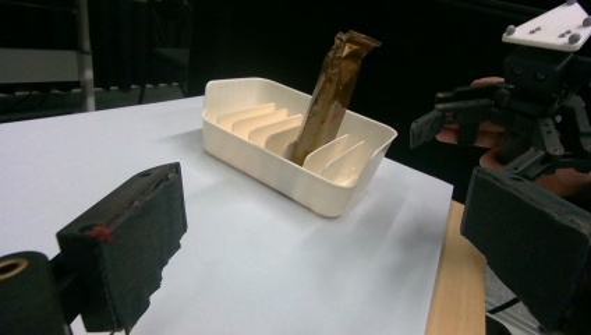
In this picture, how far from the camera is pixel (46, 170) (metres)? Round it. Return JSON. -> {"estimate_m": 0.30}
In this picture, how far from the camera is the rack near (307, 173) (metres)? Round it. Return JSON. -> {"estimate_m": 0.33}
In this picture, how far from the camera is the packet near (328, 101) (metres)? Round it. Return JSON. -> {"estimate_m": 0.32}
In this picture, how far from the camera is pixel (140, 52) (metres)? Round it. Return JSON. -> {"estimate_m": 2.26}
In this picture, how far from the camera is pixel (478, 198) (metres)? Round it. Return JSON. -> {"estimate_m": 0.09}
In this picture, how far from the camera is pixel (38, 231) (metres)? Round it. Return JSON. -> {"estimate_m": 0.24}
